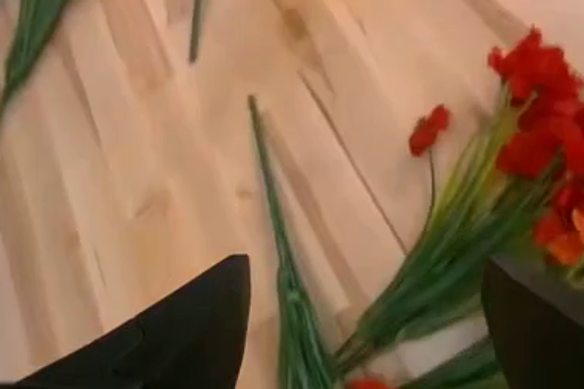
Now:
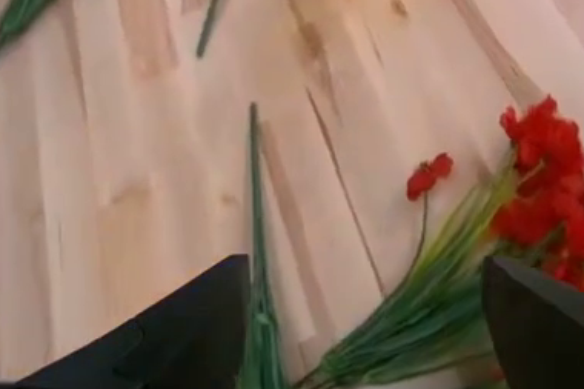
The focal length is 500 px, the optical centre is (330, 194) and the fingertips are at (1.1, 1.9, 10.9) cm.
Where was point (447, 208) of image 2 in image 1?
[452, 157]
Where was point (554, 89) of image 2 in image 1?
[536, 20]
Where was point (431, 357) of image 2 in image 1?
[458, 304]
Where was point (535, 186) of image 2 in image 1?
[532, 118]
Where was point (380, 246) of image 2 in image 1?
[394, 207]
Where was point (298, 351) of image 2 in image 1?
[335, 320]
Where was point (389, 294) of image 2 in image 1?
[410, 250]
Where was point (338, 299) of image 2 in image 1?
[363, 265]
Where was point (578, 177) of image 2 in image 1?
[573, 100]
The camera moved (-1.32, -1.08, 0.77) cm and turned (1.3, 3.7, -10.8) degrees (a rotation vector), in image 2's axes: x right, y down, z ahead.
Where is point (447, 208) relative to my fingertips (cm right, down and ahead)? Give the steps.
In image 1: (452, 157)
Lens distortion: small
With the camera's turn undone = (452, 157) rotated by (-1.3, -3.7, 10.8) degrees = (422, 189)
Disparity in x = 422 − 447 = -25 px
Pixels from centre = 422 − 330 = 92 px
Depth = (focal length × move right − pixels from centre × move ahead) / disparity = (500 × (-1.32) − 92 × 0.77) / (-25) = (-660 − 70.84) / (-25) = -730.84 / (-25) = 29.2 cm
Right of the camera = (x − centre x) × depth / focal length = (447 − 330) × 29.2 / 500 = 6.8 cm
Down from the camera = (y − centre y) × depth / focal length = (208 − 194) × 29.2 / 500 = 0.8 cm
From the fingertips = (right, down, depth) − fingertips = (6.8, 0.8, 29.2) − (1.1, 1.9, 10.9) = (5.7, -1.1, 18.3) cm
Is that point where the fingertips would close? no
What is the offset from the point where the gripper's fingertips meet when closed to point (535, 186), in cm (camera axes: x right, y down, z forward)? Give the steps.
In image 1: (532, 118)
Lens distortion: small
With the camera's turn undone = (532, 118) rotated by (-1.3, -3.7, 10.8) degrees = (504, 166)
Disparity in x = 504 − 535 = -31 px
Pixels from centre = 504 − 330 = 174 px
Depth = (focal length × move right − pixels from centre × move ahead) / disparity = (500 × (-1.32) − 174 × 0.77) / (-31) = (-660 − 133.98) / (-31) = -793.98 / (-31) = 25.6 cm
Right of the camera = (x − centre x) × depth / focal length = (535 − 330) × 25.6 / 500 = 10.5 cm
Down from the camera = (y − centre y) × depth / focal length = (186 − 194) × 25.6 / 500 = -0.4 cm
From the fingertips = (right, down, depth) − fingertips = (10.5, -0.4, 25.6) − (1.1, 1.9, 10.9) = (9.4, -2.3, 14.7) cm
Is that point where the fingertips would close? no
